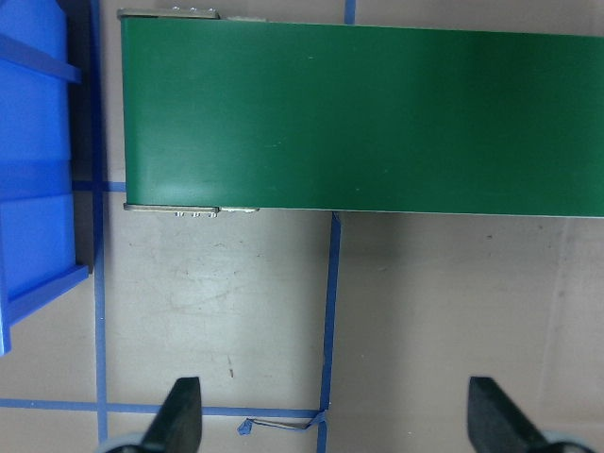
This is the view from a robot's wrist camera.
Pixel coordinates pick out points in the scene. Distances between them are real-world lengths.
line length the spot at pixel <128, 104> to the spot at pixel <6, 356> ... 31.0cm
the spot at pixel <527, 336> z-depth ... 47.3cm
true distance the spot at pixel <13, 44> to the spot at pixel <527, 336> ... 53.9cm
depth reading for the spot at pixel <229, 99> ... 36.0cm
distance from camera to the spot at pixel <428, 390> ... 48.0cm
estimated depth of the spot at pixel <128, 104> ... 35.8cm
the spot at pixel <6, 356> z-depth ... 46.1cm
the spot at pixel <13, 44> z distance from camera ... 31.4cm
